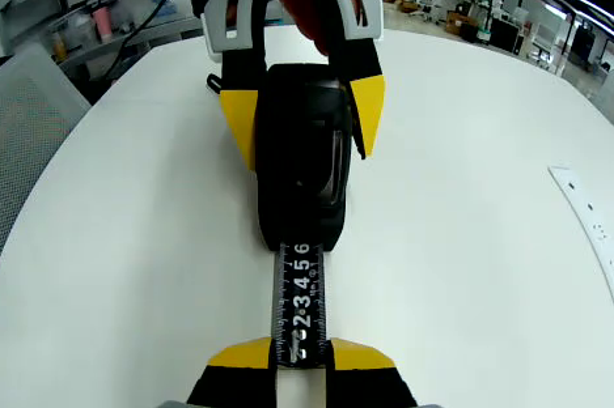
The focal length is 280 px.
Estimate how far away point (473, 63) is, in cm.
39.8
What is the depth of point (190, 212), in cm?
17.7
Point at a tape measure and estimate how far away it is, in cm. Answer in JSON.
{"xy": [301, 296], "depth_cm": 12.8}
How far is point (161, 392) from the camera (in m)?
0.104
